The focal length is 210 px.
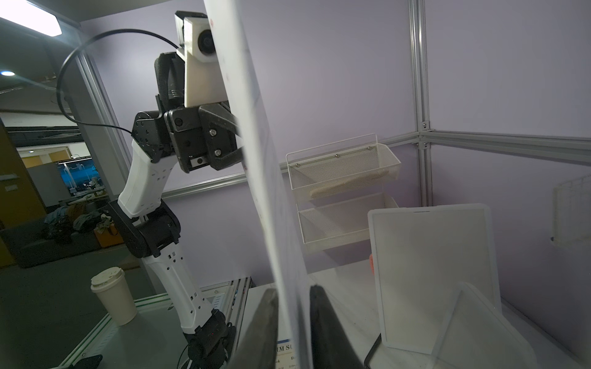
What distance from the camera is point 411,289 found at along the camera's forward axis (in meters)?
0.468

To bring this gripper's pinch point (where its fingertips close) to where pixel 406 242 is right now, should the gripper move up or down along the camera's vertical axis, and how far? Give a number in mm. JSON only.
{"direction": "down", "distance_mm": 79}

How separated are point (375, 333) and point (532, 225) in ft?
1.385

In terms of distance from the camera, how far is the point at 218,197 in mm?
762

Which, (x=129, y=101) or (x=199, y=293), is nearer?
(x=199, y=293)

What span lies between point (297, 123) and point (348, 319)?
0.577 meters

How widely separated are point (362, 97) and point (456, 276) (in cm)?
53.1

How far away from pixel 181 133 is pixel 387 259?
0.481m

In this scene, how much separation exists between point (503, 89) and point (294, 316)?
638 mm

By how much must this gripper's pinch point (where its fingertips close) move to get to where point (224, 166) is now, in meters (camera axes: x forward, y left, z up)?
(0.134, 0.075, 0.065)

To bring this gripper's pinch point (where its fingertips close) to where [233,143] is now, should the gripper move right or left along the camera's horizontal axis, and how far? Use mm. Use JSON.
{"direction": "left", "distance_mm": 66}

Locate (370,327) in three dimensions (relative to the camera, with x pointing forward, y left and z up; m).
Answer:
(0.547, -0.207, -0.364)

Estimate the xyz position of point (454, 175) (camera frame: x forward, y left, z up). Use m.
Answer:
(0.637, -0.500, 0.013)

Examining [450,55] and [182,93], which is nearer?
[182,93]

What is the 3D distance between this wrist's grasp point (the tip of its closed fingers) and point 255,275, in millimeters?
828

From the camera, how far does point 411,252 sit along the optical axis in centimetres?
46.3

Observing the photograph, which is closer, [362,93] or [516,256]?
[516,256]

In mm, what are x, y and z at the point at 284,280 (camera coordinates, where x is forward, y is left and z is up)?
(72, 3, -32)

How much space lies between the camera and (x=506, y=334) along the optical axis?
206 mm

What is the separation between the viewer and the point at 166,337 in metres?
0.660

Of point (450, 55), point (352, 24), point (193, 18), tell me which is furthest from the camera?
point (352, 24)

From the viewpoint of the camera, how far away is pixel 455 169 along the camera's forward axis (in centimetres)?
62.9

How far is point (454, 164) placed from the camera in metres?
0.628

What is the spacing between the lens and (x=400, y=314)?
48.0 centimetres

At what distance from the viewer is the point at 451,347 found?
0.277 metres

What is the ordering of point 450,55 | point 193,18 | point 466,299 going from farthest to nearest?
point 450,55 > point 466,299 > point 193,18

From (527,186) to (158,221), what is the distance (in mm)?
804
